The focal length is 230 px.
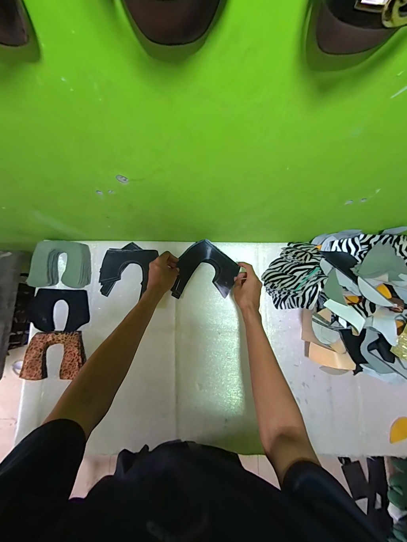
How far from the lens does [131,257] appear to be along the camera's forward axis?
0.720 metres

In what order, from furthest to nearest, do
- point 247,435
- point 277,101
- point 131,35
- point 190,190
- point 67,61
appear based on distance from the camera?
point 247,435, point 190,190, point 277,101, point 67,61, point 131,35

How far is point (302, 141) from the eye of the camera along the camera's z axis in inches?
12.76

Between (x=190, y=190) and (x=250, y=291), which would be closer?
(x=190, y=190)

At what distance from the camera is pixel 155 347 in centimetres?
67.1

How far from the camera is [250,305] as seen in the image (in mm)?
560

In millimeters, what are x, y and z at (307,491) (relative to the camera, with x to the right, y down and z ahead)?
(126, 267, 282)

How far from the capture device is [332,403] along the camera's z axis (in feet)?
2.173

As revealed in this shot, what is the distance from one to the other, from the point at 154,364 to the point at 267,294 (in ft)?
1.279

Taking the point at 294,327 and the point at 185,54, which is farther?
the point at 294,327

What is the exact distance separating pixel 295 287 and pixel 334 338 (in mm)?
160

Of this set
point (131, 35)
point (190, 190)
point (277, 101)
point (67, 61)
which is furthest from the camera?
point (190, 190)

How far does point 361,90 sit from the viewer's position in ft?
0.821

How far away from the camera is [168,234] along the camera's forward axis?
69.9 cm

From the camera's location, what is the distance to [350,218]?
23.00 inches

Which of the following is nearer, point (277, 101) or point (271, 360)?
point (277, 101)

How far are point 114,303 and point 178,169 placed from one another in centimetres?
47.3

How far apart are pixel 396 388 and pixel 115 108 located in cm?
91.8

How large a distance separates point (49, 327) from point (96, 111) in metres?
0.633

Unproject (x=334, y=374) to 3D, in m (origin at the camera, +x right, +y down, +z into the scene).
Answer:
(0.376, 0.299, 0.671)

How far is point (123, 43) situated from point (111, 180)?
0.238 meters

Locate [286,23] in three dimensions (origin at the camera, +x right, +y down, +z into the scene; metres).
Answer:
(0.068, -0.203, 0.191)

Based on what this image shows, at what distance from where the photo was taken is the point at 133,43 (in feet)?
0.682
